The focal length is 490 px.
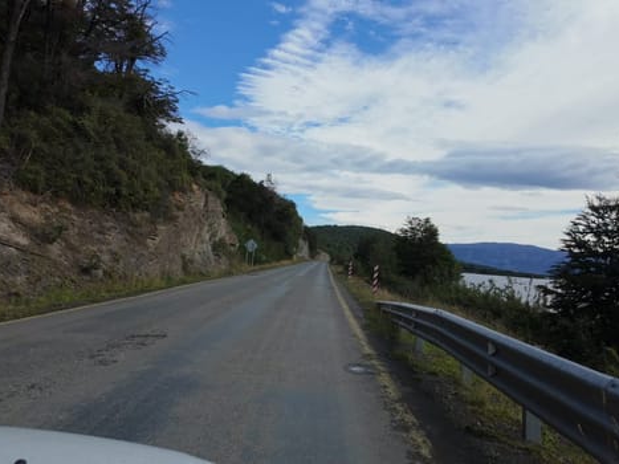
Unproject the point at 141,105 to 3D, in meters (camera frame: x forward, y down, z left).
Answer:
(28.21, -7.19, 9.53)

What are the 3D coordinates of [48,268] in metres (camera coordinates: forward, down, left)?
(14.32, 1.04, 7.43)

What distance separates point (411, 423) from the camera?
4.50 meters

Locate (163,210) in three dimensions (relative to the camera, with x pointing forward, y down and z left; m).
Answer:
(24.75, -1.09, 7.26)

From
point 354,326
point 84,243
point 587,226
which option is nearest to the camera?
point 354,326

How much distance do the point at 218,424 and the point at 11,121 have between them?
17.6 m

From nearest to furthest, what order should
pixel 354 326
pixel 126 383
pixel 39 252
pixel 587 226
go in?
pixel 126 383 → pixel 354 326 → pixel 39 252 → pixel 587 226

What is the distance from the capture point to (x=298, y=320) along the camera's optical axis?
37.4 feet

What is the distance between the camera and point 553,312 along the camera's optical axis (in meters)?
22.0

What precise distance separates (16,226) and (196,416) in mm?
12731

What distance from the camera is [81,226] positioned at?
58.6 feet

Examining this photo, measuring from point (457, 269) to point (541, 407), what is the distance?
54.5 metres

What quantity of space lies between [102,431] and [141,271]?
17.3m

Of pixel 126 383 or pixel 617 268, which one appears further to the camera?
pixel 617 268

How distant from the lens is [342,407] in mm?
4867

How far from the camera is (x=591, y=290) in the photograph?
20401mm

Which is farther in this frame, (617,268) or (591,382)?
(617,268)

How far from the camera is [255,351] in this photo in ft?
24.2

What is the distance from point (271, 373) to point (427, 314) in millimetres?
2694

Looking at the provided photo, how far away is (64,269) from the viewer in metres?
15.1

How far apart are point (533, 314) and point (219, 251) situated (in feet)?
83.0

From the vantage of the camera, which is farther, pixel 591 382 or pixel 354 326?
pixel 354 326

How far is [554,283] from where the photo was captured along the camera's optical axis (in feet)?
73.6
